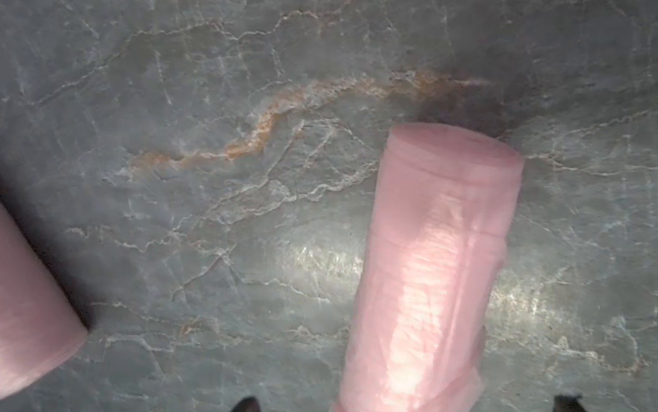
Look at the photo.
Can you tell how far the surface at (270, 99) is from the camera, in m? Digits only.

0.18

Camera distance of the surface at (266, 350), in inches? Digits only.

9

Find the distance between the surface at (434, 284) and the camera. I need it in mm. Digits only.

129

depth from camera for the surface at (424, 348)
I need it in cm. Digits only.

14

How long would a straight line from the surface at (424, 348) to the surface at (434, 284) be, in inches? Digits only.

1

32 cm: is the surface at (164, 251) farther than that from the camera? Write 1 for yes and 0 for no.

0

